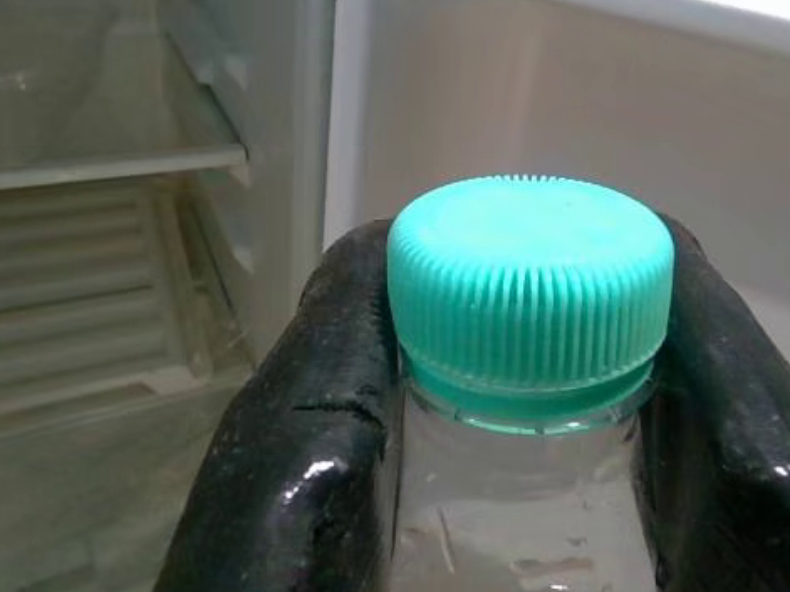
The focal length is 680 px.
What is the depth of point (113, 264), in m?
0.504
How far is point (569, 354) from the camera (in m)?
0.062
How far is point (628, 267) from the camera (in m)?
0.063
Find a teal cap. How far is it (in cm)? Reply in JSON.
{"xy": [529, 285], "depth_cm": 6.1}
